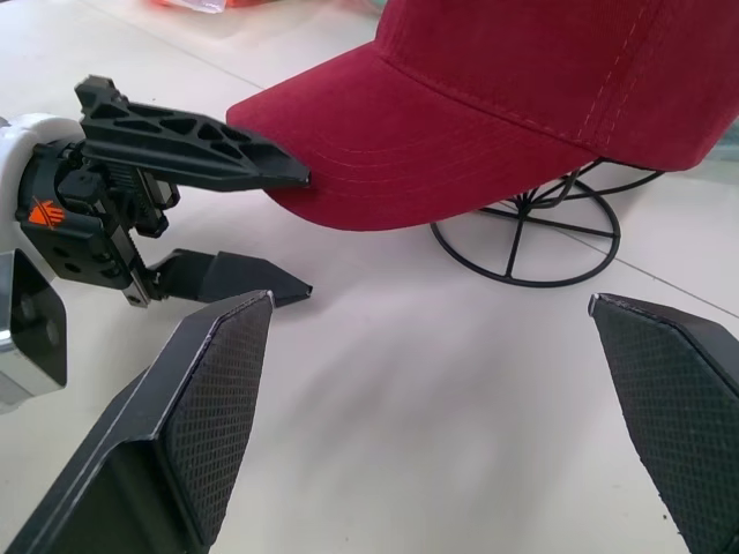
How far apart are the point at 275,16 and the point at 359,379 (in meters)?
0.52

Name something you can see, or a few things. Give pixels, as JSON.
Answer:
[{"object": "hat stand", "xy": [527, 237]}]

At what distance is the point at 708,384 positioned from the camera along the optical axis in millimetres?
66

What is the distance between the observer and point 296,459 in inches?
8.11

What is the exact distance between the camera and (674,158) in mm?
179

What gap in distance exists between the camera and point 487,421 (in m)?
0.21

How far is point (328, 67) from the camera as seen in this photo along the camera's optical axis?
20.6 cm

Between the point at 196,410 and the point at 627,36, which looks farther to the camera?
the point at 627,36

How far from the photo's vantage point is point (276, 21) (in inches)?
21.91

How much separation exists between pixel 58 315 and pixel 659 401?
0.572 ft

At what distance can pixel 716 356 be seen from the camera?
0.221 ft

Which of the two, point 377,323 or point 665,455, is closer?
point 665,455

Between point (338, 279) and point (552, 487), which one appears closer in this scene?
point (552, 487)

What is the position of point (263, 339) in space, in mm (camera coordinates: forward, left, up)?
(97, 21, -14)

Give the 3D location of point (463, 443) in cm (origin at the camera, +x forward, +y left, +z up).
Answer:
(20.7, -4.5, -7.7)

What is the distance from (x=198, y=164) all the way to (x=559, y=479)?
0.19 meters

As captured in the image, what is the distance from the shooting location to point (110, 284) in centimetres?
18.6
